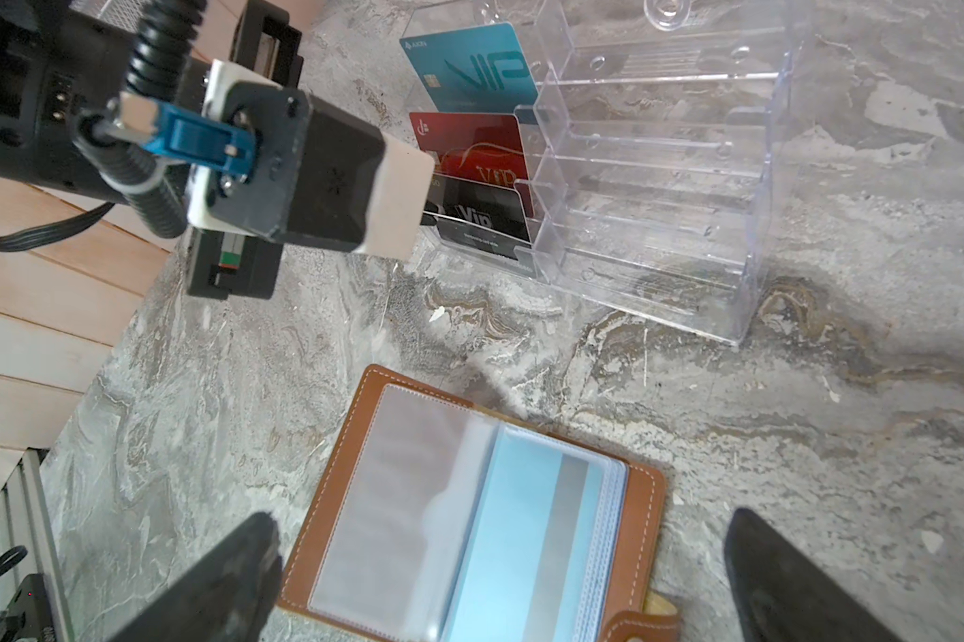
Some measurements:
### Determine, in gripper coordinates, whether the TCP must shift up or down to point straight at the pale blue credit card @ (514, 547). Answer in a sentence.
To aim directly at the pale blue credit card @ (514, 547), the end effector must shift, in its own frame, down.

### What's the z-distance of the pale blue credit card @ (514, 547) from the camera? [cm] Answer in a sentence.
Relative to the camera, the pale blue credit card @ (514, 547) sits at a depth of 20.2 centimeters.

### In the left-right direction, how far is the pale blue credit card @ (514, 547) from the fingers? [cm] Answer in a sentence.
Laterally, the pale blue credit card @ (514, 547) lies away from the gripper tips by 0.8 centimeters to the right.

